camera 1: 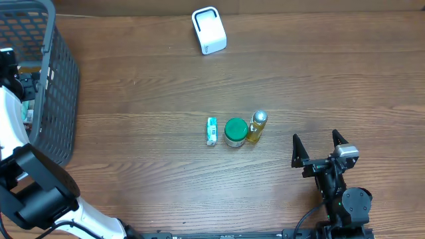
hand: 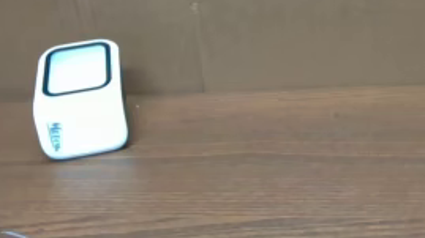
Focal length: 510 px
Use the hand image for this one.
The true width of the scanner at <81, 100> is 8.9 centimeters.
